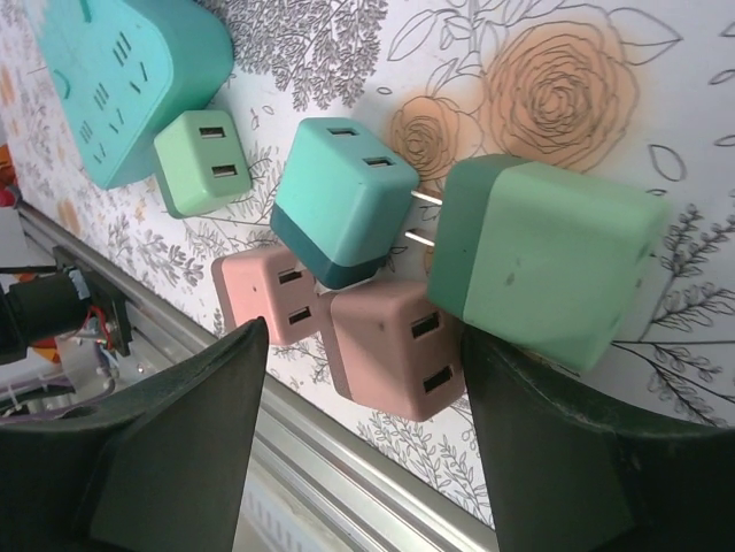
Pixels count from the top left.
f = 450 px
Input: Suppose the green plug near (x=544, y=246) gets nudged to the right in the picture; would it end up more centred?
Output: No.
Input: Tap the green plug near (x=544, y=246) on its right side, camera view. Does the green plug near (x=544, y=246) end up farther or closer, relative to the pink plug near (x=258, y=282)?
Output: Closer.
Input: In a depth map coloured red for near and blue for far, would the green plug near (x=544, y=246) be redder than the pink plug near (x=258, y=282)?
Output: Yes.
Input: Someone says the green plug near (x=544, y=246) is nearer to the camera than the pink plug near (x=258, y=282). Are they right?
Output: Yes.
